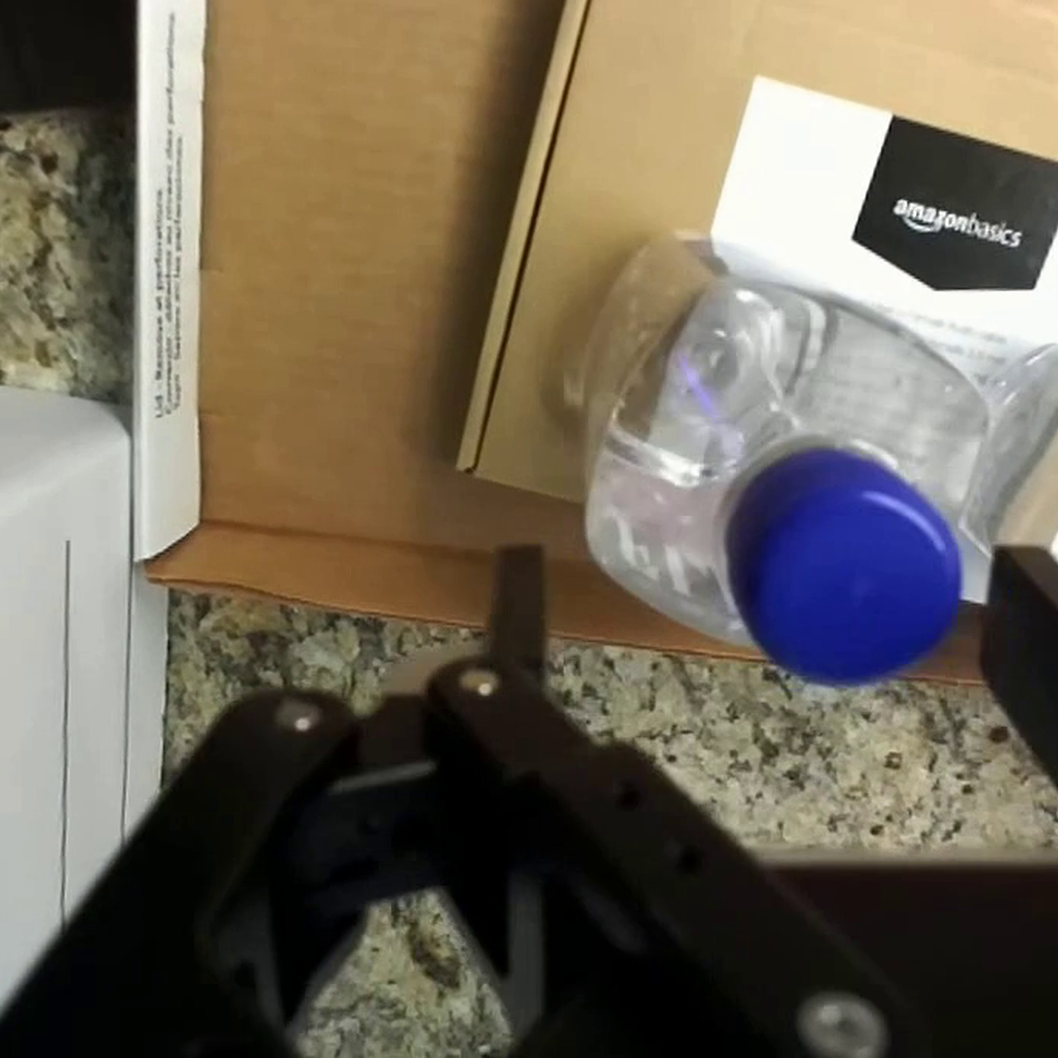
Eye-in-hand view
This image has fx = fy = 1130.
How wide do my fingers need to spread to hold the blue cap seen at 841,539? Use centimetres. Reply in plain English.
2.8cm or so.
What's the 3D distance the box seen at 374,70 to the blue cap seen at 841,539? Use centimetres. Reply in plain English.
Somewhere around 23.9cm.
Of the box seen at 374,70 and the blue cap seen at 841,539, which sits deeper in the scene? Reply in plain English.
The box is deeper.
